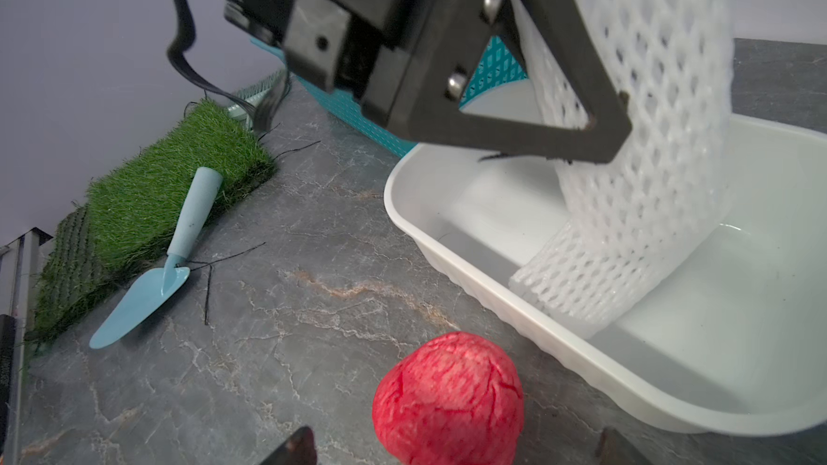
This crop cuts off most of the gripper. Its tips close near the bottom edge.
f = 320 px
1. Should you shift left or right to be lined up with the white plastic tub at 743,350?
right
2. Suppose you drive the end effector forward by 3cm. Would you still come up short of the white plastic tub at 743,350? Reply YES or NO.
YES
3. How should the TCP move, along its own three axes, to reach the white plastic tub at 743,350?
15.3cm to the right, 2.4cm down, 7.0cm forward
